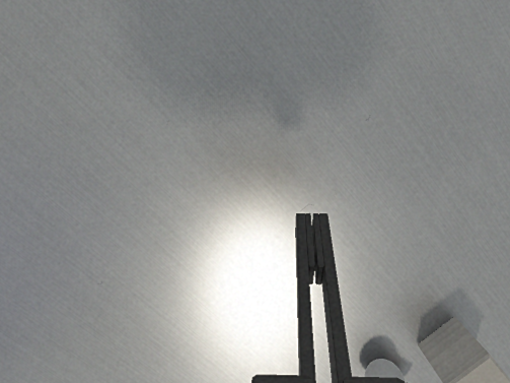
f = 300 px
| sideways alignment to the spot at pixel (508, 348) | Right: 144 millimeters |
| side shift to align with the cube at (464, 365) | Right: 92 millimeters |
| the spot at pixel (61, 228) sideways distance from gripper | Left: 122 millimeters |
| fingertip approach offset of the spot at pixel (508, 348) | 14 millimeters |
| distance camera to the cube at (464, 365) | 165 millimeters |
